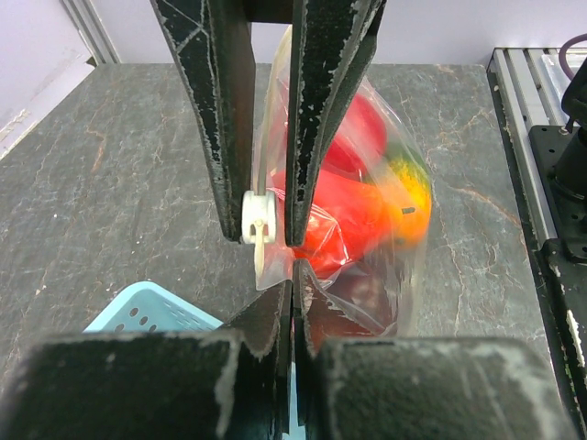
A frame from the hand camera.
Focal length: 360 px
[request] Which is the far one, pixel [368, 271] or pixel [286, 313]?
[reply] Pixel [368, 271].
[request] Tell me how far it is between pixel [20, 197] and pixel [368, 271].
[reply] Roughly 19.5 inches.
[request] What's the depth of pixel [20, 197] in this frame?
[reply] Roughly 18.5 inches.
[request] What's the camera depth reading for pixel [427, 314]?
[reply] Roughly 12.6 inches.
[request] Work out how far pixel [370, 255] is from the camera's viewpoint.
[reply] Roughly 7.7 inches.
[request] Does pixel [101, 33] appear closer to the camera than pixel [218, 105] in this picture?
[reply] No.
